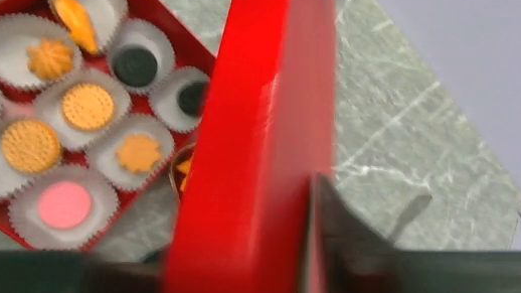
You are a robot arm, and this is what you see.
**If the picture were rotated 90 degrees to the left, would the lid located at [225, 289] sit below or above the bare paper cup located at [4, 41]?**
above

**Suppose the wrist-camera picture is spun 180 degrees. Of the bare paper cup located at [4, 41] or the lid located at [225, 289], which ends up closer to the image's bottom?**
the bare paper cup

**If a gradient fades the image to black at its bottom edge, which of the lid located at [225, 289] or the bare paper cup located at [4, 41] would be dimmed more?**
the lid

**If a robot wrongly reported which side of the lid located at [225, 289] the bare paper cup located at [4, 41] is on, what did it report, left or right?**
right

